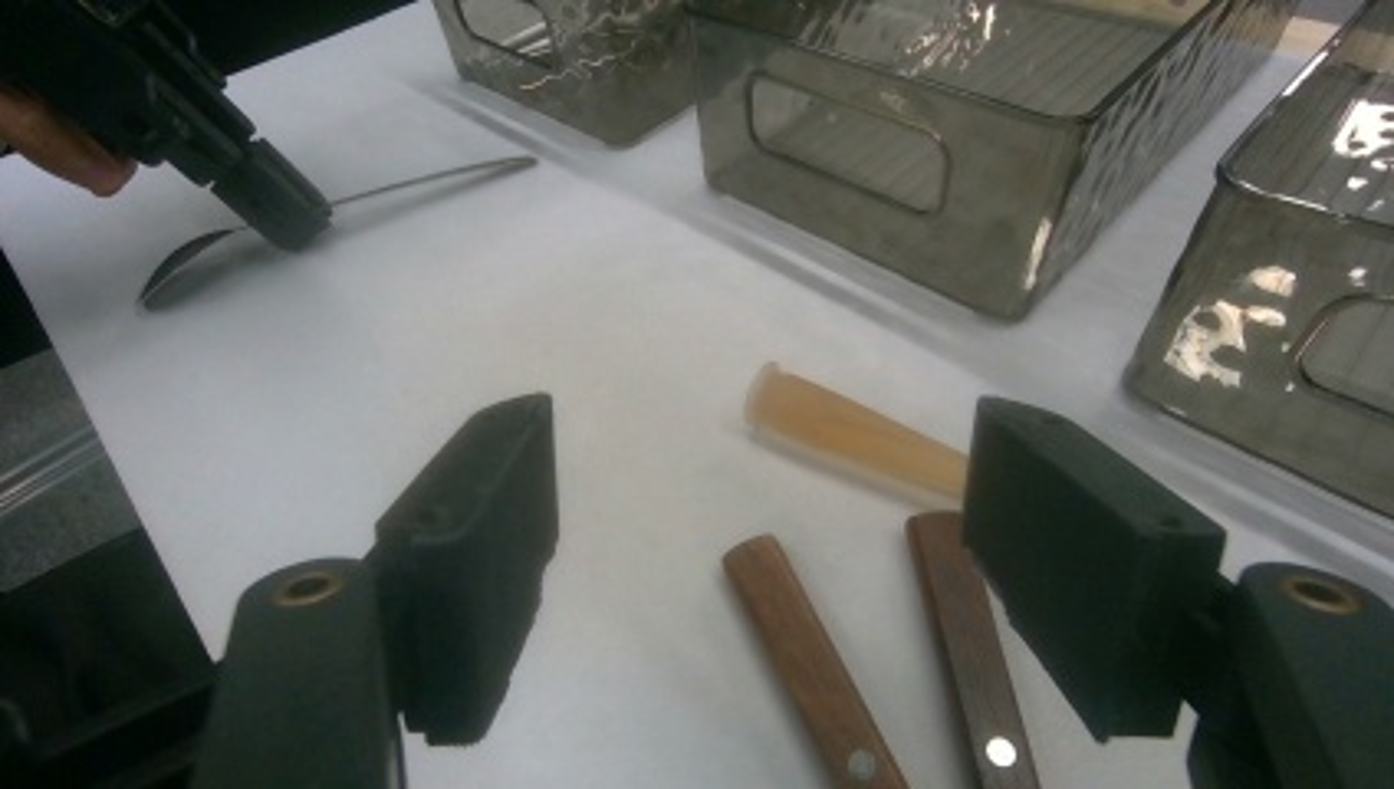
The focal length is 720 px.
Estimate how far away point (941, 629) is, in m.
0.17
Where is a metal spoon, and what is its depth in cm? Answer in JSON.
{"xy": [175, 264], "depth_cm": 30.4}
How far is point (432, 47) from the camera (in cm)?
44.6
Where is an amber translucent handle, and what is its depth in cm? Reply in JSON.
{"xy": [826, 422], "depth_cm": 21.1}
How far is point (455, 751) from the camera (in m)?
0.17
